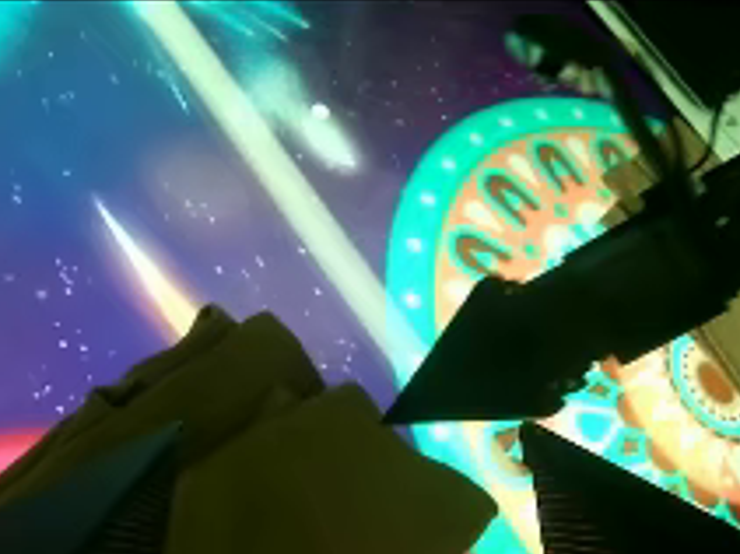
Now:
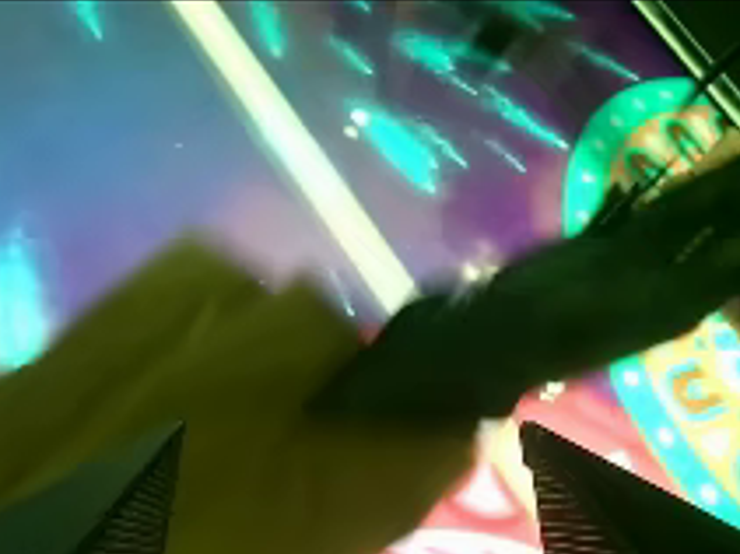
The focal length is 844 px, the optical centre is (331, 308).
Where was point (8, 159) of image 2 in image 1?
out of view
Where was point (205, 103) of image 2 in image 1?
[132, 94]
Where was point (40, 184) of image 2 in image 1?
out of view
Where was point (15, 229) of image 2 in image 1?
out of view
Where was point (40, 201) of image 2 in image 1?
out of view
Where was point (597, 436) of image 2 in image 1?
hidden
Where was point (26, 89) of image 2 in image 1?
out of view
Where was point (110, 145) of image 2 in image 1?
[31, 138]
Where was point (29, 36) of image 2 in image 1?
out of view
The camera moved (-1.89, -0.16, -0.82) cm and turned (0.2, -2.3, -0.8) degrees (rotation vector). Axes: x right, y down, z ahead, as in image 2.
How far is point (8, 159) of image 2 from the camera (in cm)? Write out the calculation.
Match in image 1: out of view, so can't triangulate
Depth ≈ 44.4 cm
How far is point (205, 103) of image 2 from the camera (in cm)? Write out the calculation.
Match in image 1: (132, 94)
Lens distortion: small
Corrected for the turn = (132, 94) rotated by (-0.2, 2.3, 0.8) degrees = (171, 96)
Parallax in x = 171 − 205 = -34 px
Pixels from centre = 171 − 331 = -160 px
Depth = (focal length × move right − pixels from centre × move ahead) ÷ parallax = (844 × (-1.89) − (-160) × (-0.82)) ÷ (-34) = (-1595.16 − 131.2) ÷ (-34) = -1726.36 ÷ (-34) = 50.8 cm
